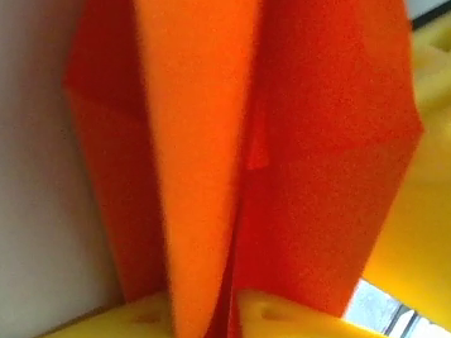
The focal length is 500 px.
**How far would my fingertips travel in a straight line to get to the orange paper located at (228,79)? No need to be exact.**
5 centimetres.

